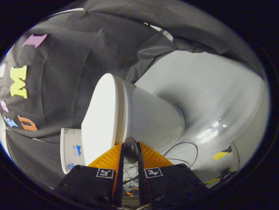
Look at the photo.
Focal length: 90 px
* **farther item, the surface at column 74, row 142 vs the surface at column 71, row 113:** the surface at column 71, row 113
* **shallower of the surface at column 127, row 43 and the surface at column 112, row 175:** the surface at column 112, row 175
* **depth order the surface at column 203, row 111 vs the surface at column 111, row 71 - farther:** the surface at column 111, row 71
